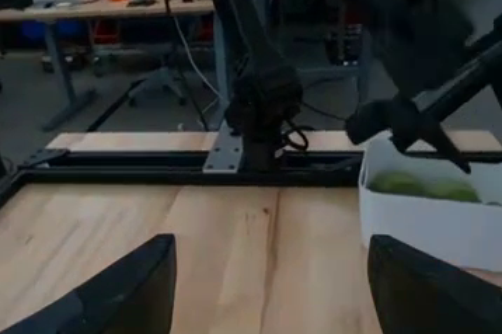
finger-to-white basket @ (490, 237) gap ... 40 cm.
